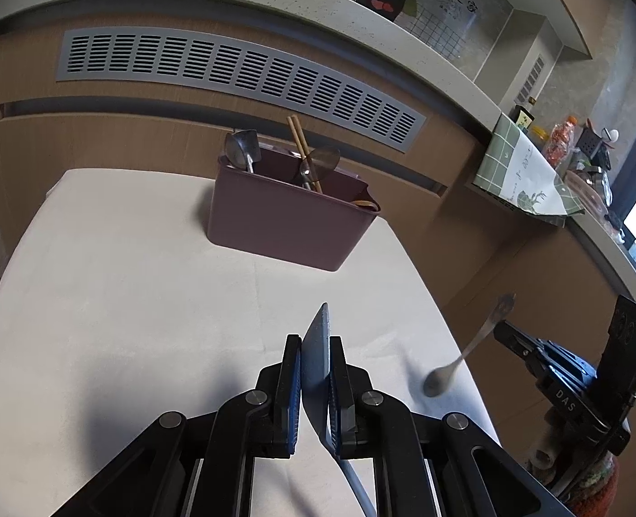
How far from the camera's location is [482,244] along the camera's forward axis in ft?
2.46

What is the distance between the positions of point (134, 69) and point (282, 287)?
0.36 m

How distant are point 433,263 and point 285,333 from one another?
59.4 cm

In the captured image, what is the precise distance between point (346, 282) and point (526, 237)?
2.343 feet

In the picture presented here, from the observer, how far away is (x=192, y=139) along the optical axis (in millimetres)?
355

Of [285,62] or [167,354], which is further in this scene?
[285,62]

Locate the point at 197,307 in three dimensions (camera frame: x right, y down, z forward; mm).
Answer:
(-117, 47, 249)

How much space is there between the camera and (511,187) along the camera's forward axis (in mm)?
515

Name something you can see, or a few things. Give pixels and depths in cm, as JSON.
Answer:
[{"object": "light blue plastic spoon", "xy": [318, 349], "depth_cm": 10.2}, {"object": "grey vent grille", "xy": [239, 69], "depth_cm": 30.0}, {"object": "maroon utensil caddy", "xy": [284, 223], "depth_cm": 30.6}, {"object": "white cloth", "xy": [130, 290], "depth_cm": 22.5}]

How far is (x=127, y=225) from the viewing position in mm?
276

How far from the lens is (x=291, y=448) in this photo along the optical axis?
65 millimetres

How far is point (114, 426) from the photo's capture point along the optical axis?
13.7 cm

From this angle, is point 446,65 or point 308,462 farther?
point 446,65

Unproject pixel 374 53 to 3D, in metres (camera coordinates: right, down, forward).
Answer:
(0.082, -0.299, 0.318)

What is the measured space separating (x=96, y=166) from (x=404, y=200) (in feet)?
1.88

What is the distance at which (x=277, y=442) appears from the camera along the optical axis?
64 mm

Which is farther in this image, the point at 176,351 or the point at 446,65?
the point at 446,65

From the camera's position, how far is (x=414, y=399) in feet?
0.89
